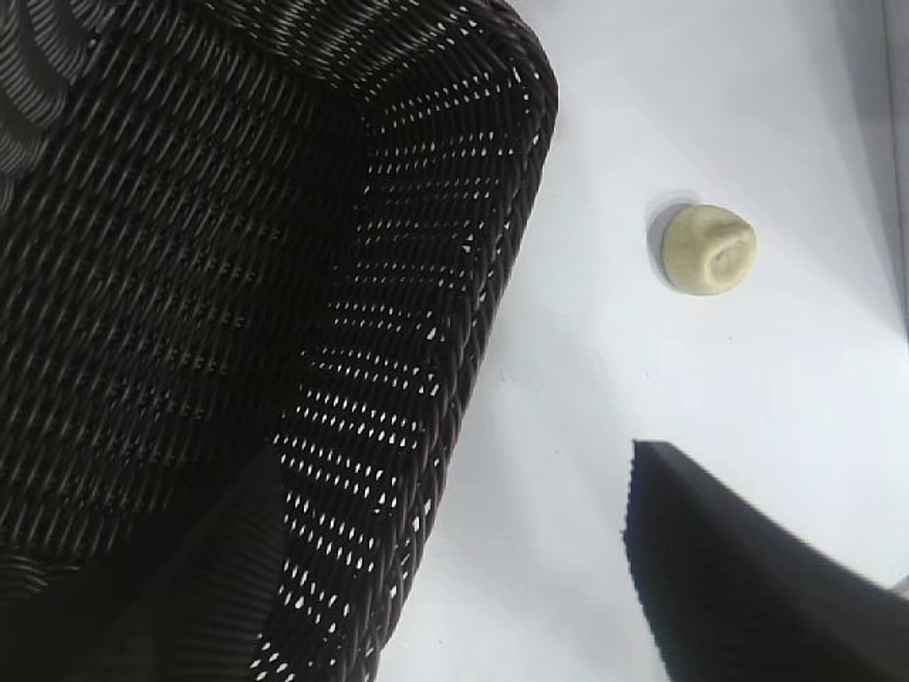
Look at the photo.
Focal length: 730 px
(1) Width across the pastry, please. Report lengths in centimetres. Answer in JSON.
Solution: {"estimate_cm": 5.4}
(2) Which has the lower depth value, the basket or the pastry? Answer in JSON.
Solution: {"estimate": "basket"}
